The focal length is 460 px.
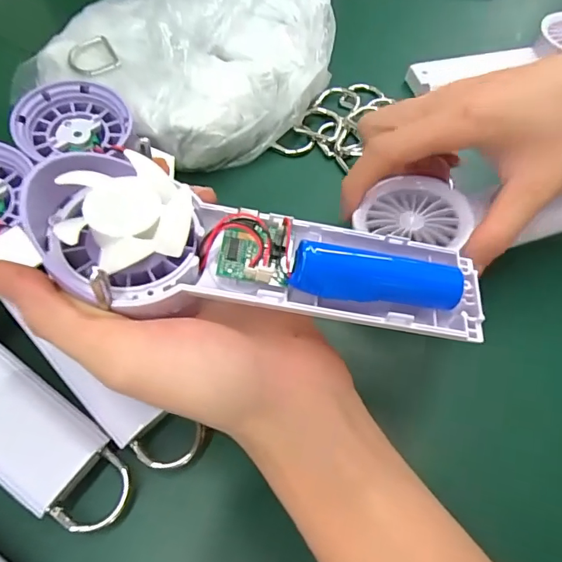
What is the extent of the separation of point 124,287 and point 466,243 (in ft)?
0.551

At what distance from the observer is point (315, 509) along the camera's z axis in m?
0.156

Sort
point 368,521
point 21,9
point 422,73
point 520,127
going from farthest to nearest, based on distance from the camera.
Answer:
point 21,9 > point 422,73 > point 520,127 > point 368,521

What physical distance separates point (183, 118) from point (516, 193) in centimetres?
19.2

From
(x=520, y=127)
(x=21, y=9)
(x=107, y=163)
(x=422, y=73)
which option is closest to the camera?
(x=107, y=163)

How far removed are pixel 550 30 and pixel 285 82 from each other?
24.2 centimetres

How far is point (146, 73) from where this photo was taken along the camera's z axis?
0.305 metres

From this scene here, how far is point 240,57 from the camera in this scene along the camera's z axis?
323 millimetres

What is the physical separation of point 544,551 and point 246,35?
14.43 inches

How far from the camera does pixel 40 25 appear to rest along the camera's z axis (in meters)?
0.718

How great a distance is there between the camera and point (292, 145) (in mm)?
342

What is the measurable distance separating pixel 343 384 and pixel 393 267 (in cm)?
5.1

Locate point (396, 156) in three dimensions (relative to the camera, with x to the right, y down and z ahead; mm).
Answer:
(59, -63, 235)

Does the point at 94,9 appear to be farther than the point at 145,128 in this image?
Yes

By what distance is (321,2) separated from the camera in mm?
330

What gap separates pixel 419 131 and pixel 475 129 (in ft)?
0.086

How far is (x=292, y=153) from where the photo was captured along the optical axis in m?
0.332

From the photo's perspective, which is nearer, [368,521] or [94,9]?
[368,521]

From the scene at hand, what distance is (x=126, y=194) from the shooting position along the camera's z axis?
166 mm

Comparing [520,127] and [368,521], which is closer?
[368,521]

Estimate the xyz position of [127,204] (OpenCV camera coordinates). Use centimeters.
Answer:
(-5.5, -2.7, 16.4)

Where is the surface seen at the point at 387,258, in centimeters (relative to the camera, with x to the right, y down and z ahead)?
(4.2, -0.9, 18.1)

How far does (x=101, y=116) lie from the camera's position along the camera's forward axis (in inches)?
10.70
